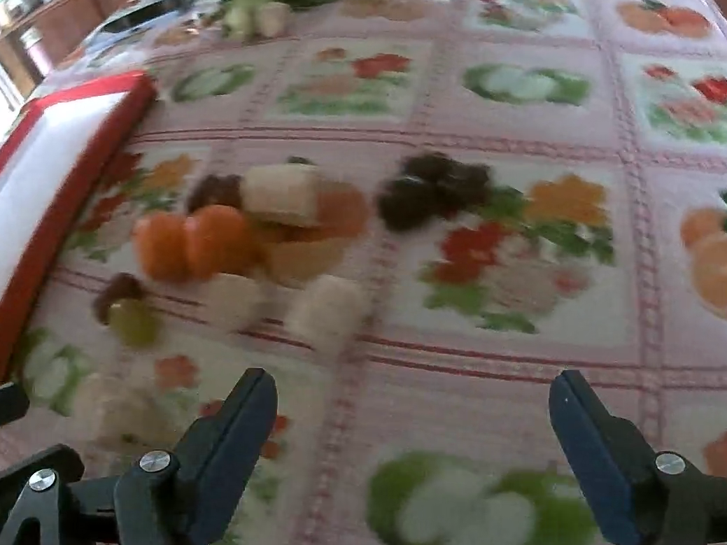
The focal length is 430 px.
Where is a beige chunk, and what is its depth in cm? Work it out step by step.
Pixel: (327, 313)
Endpoints: (306, 343), (349, 280)
Span in the image = √((349 − 306)² + (343 − 280)²) = 76 px
Actual span ≈ 2.9 cm
Depth = focal length × actual span / span in the image = 430 × 2.9 / 76 = 16.4 cm
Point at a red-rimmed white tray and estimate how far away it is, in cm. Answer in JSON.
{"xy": [55, 177], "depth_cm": 27.1}
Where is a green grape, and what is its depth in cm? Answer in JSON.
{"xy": [133, 322], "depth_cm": 17.3}
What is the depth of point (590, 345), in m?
0.161
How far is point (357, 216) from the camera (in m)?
0.211
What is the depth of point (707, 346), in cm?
14.7
